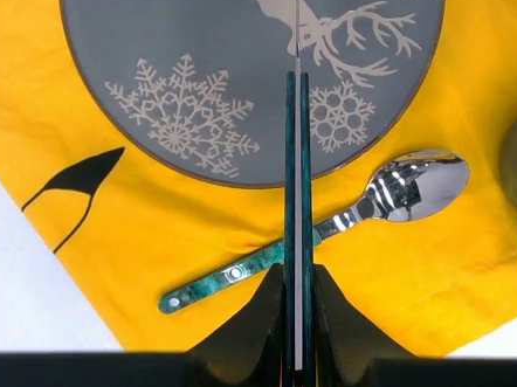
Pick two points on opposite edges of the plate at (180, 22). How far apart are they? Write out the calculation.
True size ≈ 20.1 cm
Opposite edges: (75, 61), (429, 61)
Size in pixels = 429 - 75 = 354 px
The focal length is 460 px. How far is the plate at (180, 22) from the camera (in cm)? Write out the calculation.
Distance = focal length × true size / size in pixels = 460 × 20.1 / 354 = 26.1 cm
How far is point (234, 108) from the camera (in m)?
0.27
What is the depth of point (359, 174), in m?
0.29
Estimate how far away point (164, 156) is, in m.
0.27
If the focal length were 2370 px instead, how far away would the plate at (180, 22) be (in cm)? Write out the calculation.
Distance = focal length × true size / size in pixels = 2370 × 20.1 / 354 = 134.6 cm
